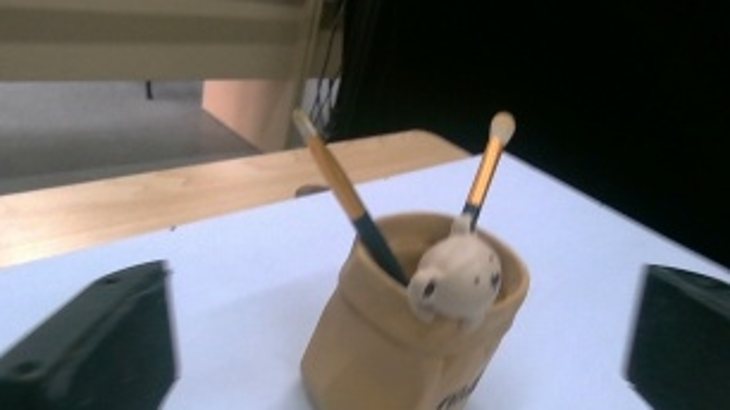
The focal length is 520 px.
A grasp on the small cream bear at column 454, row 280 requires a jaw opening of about 3.1 cm.
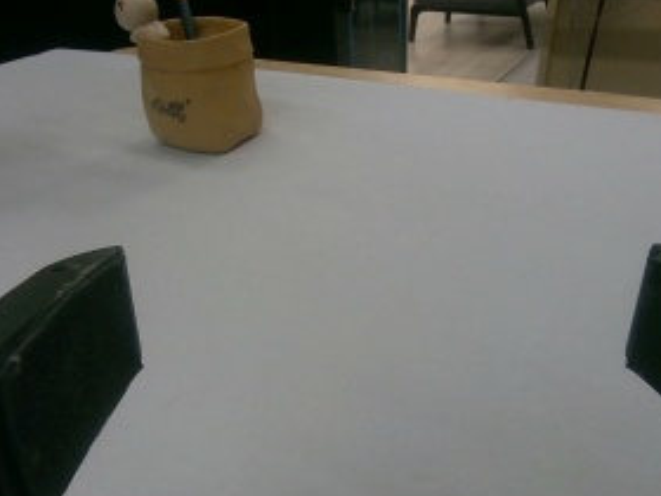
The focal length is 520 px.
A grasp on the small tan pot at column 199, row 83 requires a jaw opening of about 7.9 cm.
